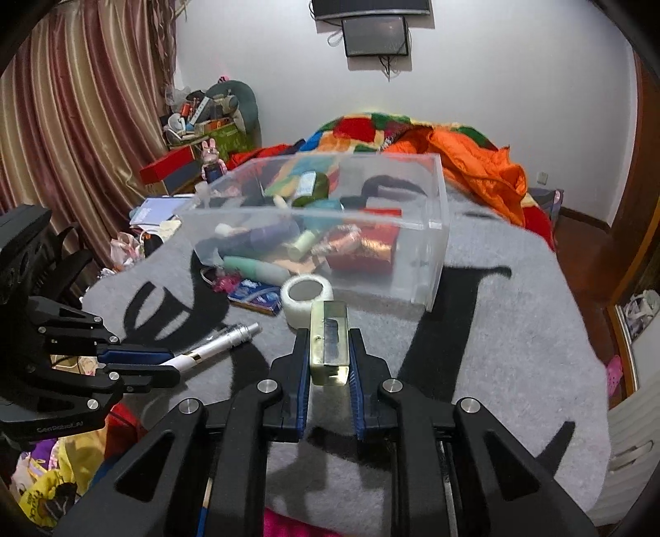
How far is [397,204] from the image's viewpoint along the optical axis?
303 millimetres

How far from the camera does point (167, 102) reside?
148.5 centimetres

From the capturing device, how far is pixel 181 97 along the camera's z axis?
151.1cm

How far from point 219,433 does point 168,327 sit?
17.8 centimetres

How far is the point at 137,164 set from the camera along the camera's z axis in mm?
1397

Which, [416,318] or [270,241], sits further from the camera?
[270,241]

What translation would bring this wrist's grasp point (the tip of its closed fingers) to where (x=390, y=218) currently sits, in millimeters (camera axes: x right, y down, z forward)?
(40, -72, 26)

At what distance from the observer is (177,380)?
0.483 ft

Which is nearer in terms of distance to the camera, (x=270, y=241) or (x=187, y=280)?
(x=270, y=241)

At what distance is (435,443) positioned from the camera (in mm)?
52

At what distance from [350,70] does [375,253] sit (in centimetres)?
176.0

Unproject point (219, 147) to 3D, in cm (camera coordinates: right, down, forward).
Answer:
(-73.5, -88.2, 151.0)

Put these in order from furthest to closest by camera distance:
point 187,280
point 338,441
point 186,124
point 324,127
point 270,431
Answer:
point 186,124
point 324,127
point 187,280
point 338,441
point 270,431

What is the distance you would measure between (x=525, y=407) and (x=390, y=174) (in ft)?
0.895

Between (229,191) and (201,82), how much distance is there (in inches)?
85.81

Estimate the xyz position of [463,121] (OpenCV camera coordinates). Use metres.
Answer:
(0.932, -1.022, 1.293)

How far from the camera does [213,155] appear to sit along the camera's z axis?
3.678ft

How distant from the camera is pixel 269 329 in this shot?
19.2 cm

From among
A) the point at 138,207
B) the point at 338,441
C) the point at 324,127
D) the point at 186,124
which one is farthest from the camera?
the point at 186,124

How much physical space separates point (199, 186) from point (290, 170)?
3.190 feet

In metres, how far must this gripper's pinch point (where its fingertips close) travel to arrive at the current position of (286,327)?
0.070

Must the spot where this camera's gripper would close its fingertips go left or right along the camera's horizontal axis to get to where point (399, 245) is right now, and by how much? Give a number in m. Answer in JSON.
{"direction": "right", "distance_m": 0.048}

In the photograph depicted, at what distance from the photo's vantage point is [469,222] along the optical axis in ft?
0.854

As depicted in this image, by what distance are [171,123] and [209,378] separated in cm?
224.2

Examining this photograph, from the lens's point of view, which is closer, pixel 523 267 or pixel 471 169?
pixel 523 267

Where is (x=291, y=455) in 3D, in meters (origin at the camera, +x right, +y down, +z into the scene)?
(-0.019, 0.102, 0.116)

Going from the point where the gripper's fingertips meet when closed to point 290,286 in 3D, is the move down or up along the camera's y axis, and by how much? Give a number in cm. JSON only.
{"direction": "up", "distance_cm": 2.8}
